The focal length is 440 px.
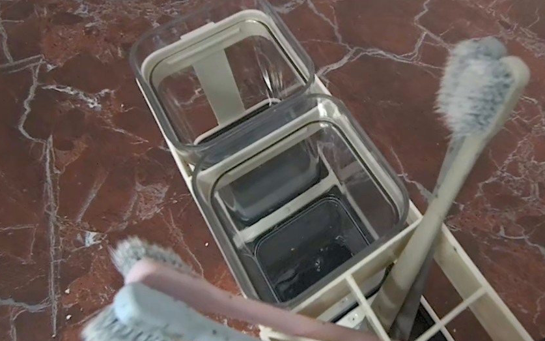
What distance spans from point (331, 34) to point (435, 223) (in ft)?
0.837

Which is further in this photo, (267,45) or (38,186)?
(38,186)

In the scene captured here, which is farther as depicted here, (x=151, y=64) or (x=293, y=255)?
(x=293, y=255)

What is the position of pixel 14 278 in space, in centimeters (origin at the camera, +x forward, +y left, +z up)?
(32.1, 15.9, -6.3)

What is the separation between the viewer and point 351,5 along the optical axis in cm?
38.1

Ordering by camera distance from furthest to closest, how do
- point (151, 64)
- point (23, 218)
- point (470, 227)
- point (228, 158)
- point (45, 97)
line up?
point (45, 97)
point (23, 218)
point (470, 227)
point (151, 64)
point (228, 158)

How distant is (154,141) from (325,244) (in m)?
0.152

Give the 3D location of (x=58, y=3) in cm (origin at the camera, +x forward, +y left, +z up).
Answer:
(43.6, 18.6, 14.1)

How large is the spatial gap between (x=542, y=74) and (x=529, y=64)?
0.042 ft

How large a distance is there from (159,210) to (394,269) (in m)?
0.202

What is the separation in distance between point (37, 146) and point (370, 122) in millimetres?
248

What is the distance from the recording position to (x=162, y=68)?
25.6 centimetres

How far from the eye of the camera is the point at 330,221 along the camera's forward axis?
11.18 inches

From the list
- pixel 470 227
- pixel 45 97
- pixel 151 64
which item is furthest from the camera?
pixel 45 97

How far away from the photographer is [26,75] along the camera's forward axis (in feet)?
1.315

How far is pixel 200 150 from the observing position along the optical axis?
21.5 centimetres

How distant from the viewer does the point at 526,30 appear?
1.111 ft

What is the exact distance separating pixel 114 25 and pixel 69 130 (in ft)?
0.329

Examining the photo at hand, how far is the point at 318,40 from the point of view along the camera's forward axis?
0.370 meters

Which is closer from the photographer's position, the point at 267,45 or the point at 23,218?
the point at 267,45

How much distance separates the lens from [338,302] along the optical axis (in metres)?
0.168

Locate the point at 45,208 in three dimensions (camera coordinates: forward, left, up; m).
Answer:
(0.341, 0.150, -0.023)

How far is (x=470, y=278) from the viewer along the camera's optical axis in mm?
162
